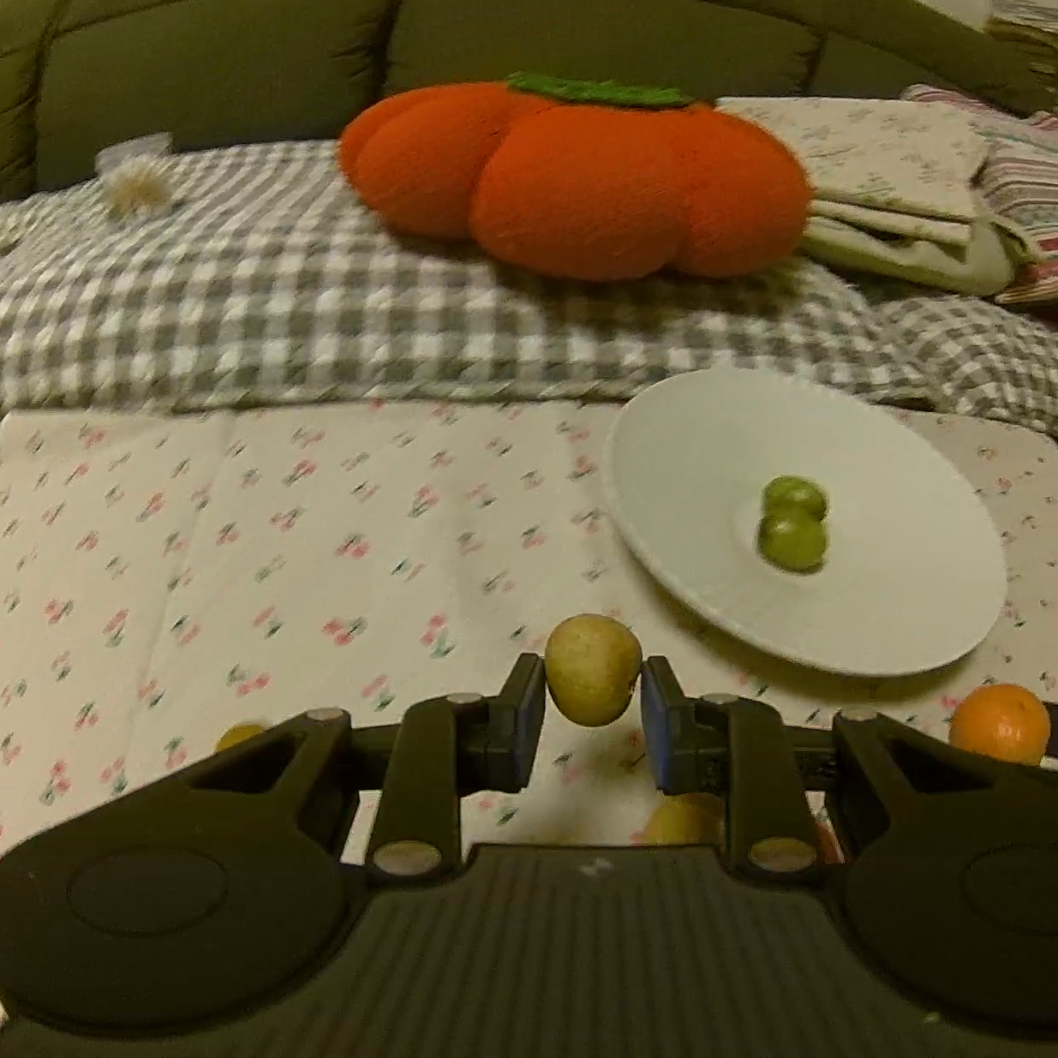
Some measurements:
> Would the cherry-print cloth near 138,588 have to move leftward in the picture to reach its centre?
no
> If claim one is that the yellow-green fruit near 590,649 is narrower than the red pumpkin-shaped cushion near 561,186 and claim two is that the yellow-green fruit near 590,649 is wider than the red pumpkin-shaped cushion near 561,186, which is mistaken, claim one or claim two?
claim two
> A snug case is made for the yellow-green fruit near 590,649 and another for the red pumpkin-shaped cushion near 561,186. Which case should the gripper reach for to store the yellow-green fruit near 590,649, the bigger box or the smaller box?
the smaller box
